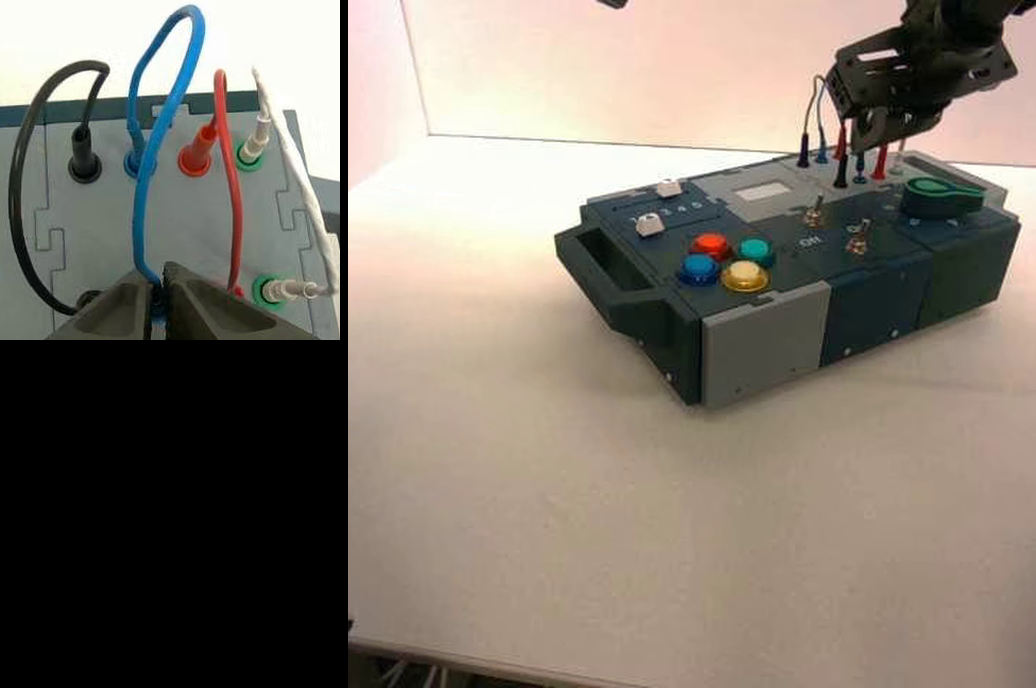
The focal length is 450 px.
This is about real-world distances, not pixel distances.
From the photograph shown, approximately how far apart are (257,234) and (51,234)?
8.3cm

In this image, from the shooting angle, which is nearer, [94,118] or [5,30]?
[94,118]

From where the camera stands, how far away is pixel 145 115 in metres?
0.198

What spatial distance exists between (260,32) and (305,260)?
19.3cm

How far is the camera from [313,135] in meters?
0.305

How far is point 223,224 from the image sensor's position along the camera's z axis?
0.186 m

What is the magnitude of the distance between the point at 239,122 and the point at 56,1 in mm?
183

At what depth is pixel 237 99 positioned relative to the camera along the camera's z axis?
20.6cm

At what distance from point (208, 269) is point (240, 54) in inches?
7.27

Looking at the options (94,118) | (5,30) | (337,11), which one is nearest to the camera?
(94,118)

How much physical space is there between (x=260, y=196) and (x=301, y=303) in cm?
4.6

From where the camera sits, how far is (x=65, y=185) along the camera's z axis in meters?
0.183

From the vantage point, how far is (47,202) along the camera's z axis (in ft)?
0.592

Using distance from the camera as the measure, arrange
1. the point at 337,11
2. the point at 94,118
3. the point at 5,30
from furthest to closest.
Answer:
the point at 337,11
the point at 5,30
the point at 94,118

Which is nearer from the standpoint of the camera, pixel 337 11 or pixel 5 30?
pixel 5 30

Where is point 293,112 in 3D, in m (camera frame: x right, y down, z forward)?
(0.054, -0.025, 0.208)

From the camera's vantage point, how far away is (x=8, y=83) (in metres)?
0.289

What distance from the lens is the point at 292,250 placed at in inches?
7.32

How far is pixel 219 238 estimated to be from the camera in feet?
0.603

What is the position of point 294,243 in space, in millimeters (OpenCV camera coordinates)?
(50, 30, 187)

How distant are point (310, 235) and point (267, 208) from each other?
0.067ft

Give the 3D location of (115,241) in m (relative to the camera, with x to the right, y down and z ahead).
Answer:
(-0.022, 0.029, 0.178)
